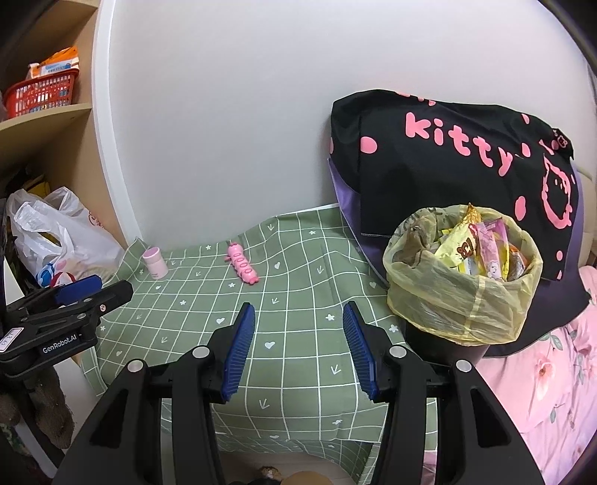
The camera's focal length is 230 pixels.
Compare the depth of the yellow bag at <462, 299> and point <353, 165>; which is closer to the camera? the yellow bag at <462, 299>
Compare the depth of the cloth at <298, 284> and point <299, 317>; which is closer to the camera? point <299, 317>
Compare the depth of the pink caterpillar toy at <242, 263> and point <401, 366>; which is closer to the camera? point <401, 366>
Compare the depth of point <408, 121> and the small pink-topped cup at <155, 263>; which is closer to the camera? point <408, 121>
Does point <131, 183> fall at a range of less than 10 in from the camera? no
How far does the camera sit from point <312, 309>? 15.3 in
